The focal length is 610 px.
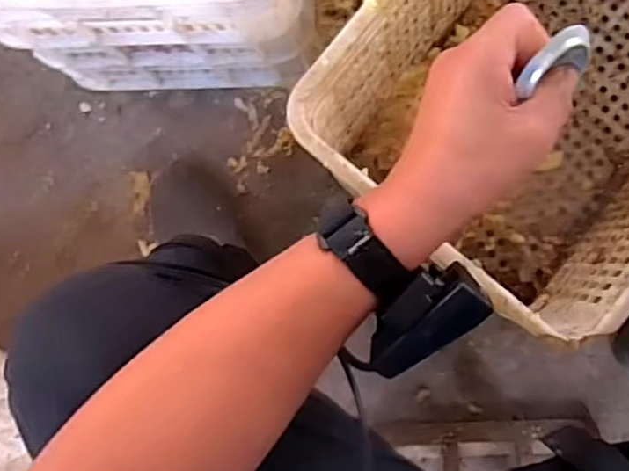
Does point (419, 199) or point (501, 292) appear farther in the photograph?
point (501, 292)

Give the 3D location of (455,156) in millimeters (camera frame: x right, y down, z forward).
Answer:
(74, -41, 306)

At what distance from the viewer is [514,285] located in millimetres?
785

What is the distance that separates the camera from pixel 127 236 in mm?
874

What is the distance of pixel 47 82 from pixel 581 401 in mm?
843

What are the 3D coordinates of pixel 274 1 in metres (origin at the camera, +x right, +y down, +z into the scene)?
(-0.036, -0.231, 0.596)

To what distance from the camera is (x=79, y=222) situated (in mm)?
888

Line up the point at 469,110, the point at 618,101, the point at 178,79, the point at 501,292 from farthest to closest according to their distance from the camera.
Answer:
the point at 178,79 → the point at 618,101 → the point at 501,292 → the point at 469,110

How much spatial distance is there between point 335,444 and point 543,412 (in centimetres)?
46.3

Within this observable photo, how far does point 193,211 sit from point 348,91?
0.27 metres

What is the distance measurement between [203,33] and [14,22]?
0.18 meters

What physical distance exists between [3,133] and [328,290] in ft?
2.48

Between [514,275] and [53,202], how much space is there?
0.62 meters

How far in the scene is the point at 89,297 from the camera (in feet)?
1.25

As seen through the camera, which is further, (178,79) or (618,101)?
(178,79)

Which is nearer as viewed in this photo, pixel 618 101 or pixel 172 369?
pixel 172 369

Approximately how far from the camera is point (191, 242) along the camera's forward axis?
656mm

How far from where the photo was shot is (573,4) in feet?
2.57

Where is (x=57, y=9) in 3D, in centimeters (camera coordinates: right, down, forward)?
(-23.3, -21.5, 60.8)

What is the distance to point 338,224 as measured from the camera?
32.0 cm

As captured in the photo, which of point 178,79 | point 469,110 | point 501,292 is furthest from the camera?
point 178,79

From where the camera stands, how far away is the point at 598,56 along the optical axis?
77.8 cm

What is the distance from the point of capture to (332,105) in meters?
0.63
